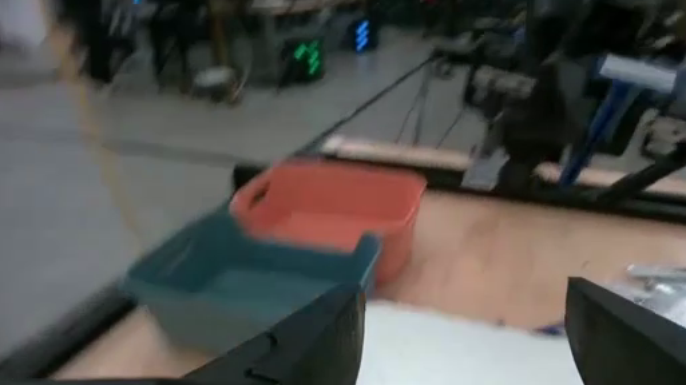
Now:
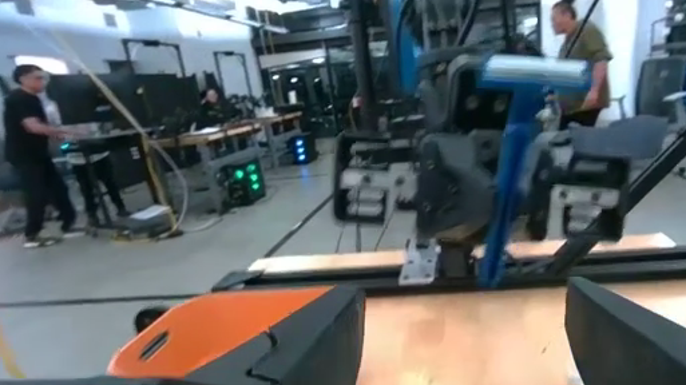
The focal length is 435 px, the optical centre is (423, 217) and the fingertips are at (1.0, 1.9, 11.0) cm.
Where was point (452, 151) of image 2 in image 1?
[567, 77]
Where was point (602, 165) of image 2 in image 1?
out of view
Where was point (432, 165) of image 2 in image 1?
[536, 82]
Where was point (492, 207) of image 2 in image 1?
[582, 135]
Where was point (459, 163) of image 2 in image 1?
[569, 89]
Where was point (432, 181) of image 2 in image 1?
[536, 98]
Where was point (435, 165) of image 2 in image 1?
[539, 83]
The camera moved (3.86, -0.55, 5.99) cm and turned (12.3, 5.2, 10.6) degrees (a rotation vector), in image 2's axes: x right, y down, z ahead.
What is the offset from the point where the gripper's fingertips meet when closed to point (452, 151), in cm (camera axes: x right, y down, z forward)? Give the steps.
In image 1: (567, 77)
Lens distortion: small
Without the rotation = (567, 77) rotated by (-12.3, -5.2, -10.6) degrees = (501, 158)
Parallax in x = 501 - 452 = 49 px
Pixels from centre = 501 - 423 = 78 px
Depth = (focal length * move right - pixels from centre * move ahead) / parallax = (435 * 3.86 - 78 * 5.99) / 49 = (1679.1 - 467.22) / 49 = 1211.88 / 49 = 24.7 cm
Right of the camera = (x - centre x) * depth / focal length = (452 - 423) * 24.7 / 435 = 1.6 cm
Down from the camera = (y - centre y) * depth / focal length = (151 - 217) * 24.7 / 435 = -3.7 cm
From the fingertips = (right, down, depth) - fingertips = (1.6, -3.7, 24.7) - (1.0, 1.9, 11.0) = (0.6, -5.6, 13.7) cm
Between the fingers? no
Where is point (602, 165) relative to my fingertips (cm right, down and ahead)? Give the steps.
In image 1: out of view, so can't triangulate
Depth by eye: about 27.8 cm
Right of the camera = (x - centre x) * depth / focal length = (602 - 423) * 27.8 / 435 = 11.4 cm
Down from the camera = (y - centre y) * depth / focal length = (165 - 217) * 27.8 / 435 = -3.3 cm
From the fingertips = (right, down, depth) - fingertips = (11.4, -3.3, 27.8) - (1.0, 1.9, 11.0) = (10.4, -5.2, 16.8) cm
Between the fingers? no
